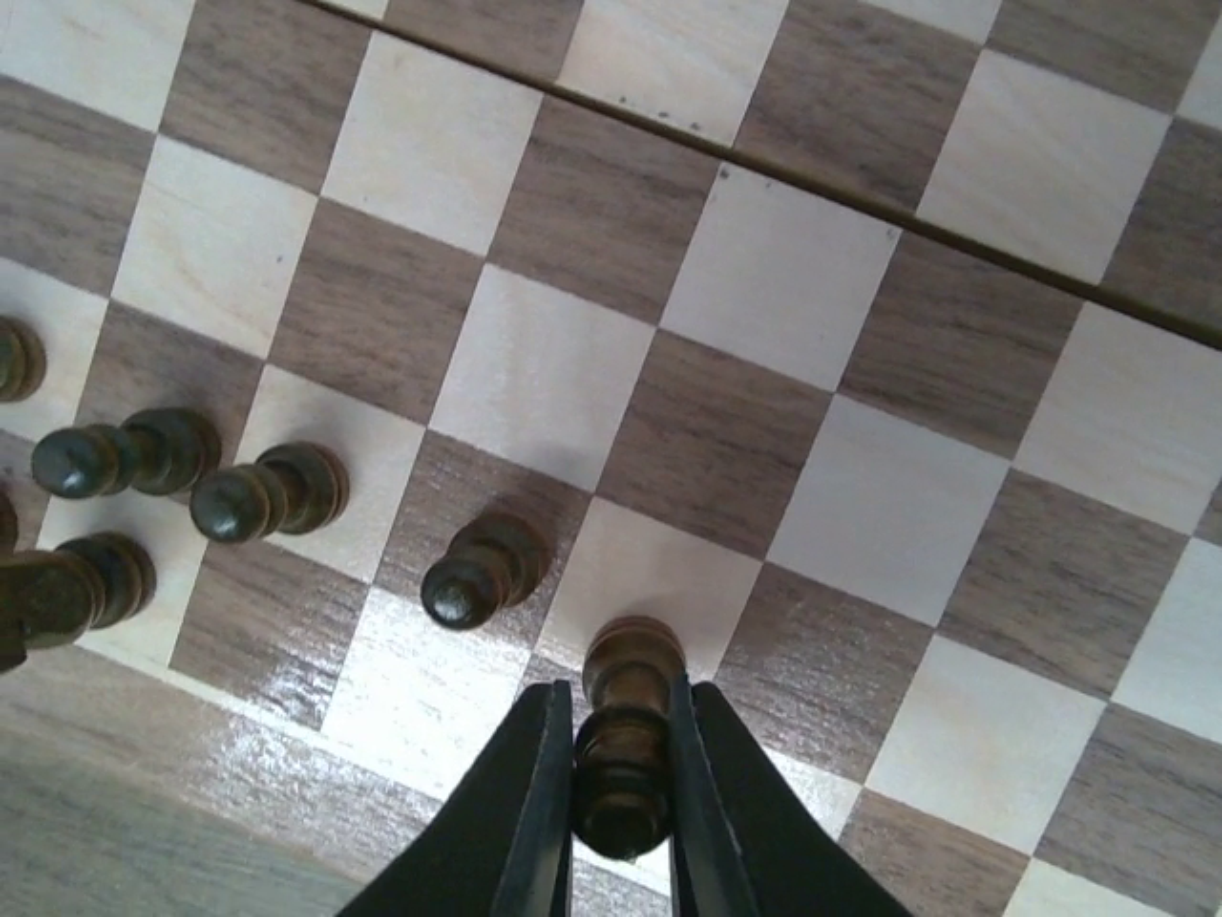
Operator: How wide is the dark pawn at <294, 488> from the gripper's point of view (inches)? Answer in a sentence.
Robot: I'd estimate 0.4 inches.
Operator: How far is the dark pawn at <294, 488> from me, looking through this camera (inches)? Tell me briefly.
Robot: Somewhere near 4.6 inches.
